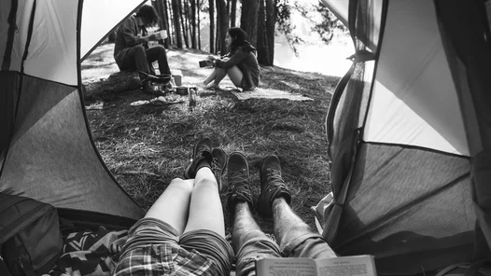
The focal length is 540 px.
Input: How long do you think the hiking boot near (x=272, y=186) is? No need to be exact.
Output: 0.3 m
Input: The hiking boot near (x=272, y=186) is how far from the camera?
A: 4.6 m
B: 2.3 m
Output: B
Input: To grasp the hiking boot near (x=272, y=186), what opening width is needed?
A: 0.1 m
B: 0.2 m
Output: A
